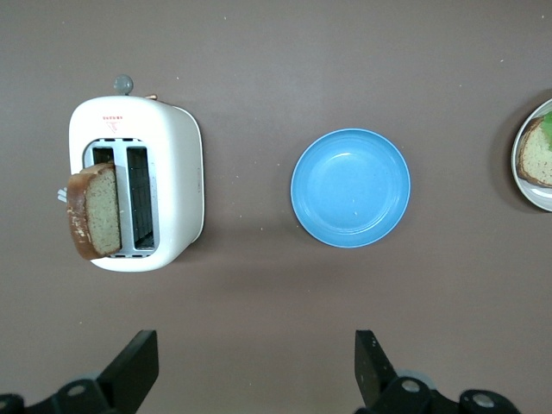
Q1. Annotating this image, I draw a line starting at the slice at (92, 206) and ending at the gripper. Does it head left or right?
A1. right

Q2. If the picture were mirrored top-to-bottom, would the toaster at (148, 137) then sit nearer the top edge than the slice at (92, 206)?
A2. no

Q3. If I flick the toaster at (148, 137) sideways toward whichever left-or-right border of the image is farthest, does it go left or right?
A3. right

